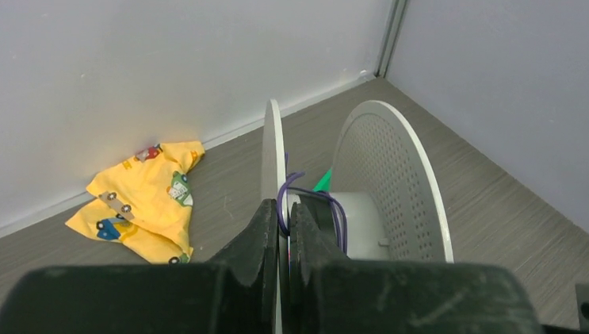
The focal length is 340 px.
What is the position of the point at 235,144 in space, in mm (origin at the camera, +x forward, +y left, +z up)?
(773, 133, 50)

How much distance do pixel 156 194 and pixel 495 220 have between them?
0.661 meters

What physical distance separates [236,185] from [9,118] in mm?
389

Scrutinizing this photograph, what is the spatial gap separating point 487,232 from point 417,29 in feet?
1.623

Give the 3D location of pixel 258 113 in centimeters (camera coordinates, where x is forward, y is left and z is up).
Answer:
(82.5, 8.8, 13.0)

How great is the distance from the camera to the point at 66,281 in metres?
0.032

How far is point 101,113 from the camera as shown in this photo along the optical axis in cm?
59.7

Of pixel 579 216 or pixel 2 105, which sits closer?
pixel 2 105

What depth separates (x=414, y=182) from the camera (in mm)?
171

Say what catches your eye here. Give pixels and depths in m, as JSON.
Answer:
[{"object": "spool", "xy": [386, 172], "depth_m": 0.206}]

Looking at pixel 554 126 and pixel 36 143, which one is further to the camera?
pixel 554 126

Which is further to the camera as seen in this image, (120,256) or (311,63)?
(311,63)

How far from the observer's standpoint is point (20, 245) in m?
0.596

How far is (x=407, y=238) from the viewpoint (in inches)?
6.87

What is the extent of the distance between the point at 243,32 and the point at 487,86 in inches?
20.67

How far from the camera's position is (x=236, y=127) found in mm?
808

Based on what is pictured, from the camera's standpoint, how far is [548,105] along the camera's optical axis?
65.5cm

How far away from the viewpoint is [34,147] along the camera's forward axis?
568mm
